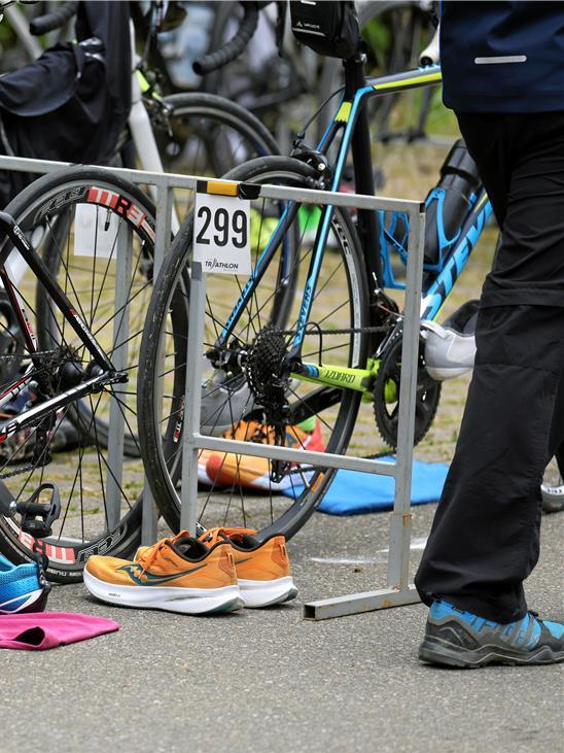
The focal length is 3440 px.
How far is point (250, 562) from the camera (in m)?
8.742
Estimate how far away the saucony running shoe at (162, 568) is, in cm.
863.3
